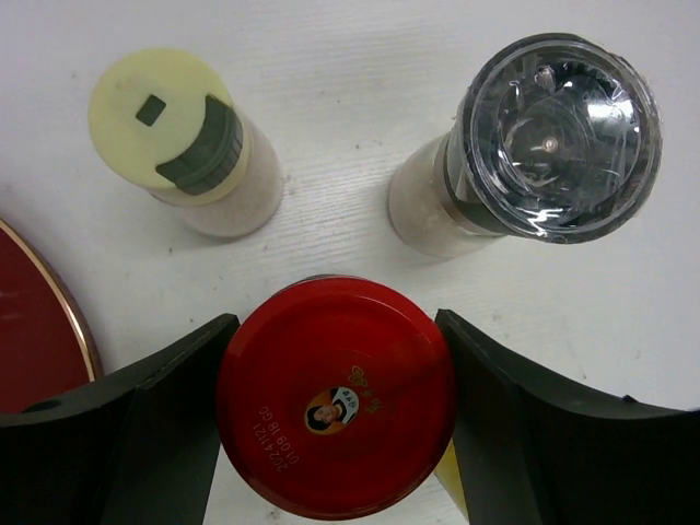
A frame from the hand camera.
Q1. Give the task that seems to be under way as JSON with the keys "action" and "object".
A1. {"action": "grasping", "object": "red-lidded container"}

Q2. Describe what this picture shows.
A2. Seen from above, a red-lidded container sits between two black gripper fingers over a white surface, with a pale-yellow-capped container, a clear-topped container and part of a dark red round object nearby.

Q3. How wide do my fingers need to spread to hold the yellow-green-capped shaker @ (164,120), in centimeters? A rough figure will do. Spell it out.
A3. four centimetres

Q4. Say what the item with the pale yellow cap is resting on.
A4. A white surface

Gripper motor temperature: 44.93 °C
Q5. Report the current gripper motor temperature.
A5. The gripper motor temperature is 44.93 °C.

